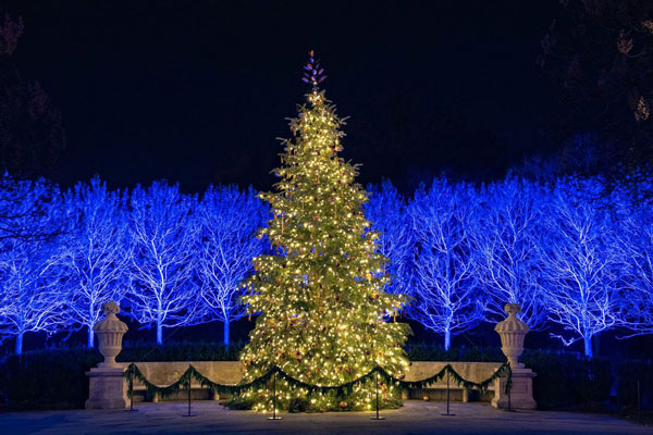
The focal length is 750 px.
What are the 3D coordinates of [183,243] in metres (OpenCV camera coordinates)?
(-6.58, 1.18, 34.25)

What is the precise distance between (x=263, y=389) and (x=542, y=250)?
18.1 metres

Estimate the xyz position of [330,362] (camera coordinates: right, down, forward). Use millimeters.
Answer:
(77, 2920, 14977)

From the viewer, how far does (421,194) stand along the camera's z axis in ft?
113

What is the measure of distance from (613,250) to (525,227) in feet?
15.5

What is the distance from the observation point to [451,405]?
57.0ft

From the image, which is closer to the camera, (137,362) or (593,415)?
(593,415)

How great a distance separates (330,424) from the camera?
12820 mm

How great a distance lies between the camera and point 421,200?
34188mm

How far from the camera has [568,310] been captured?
29203 mm

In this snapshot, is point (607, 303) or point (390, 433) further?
point (607, 303)

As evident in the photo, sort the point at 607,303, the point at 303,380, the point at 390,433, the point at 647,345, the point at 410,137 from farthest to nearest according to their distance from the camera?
the point at 410,137 > the point at 647,345 > the point at 607,303 > the point at 303,380 > the point at 390,433

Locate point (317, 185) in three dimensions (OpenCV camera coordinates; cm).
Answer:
(-20, -68, 1572)

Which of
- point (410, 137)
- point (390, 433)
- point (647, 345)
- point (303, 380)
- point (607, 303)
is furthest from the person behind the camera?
point (410, 137)

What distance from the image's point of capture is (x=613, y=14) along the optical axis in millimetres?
15094

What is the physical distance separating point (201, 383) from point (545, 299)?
1833 centimetres

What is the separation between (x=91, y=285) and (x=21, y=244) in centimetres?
473

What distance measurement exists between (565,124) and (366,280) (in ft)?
17.8

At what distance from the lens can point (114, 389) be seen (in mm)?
16234

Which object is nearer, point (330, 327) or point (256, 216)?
point (330, 327)

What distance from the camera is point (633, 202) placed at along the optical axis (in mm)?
15133

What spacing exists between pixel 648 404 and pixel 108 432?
1150cm

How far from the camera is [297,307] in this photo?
1511cm
